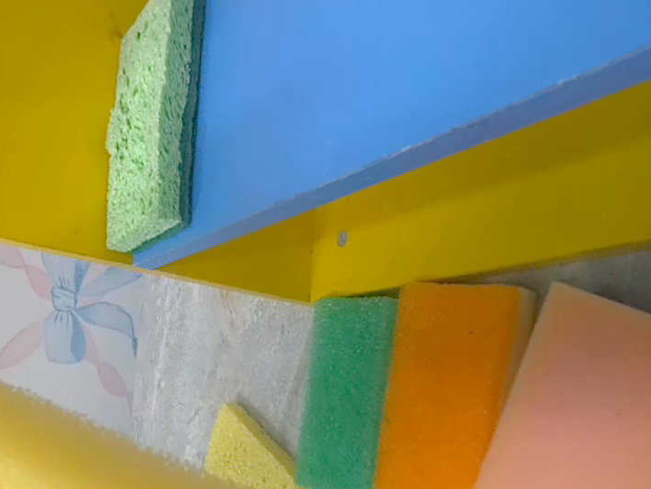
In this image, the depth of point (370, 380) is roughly thirty-five centimetres.
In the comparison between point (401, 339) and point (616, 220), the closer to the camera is point (616, 220).
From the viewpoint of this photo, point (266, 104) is twenty-six centimetres away.
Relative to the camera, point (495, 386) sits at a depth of twenty-nine centimetres.
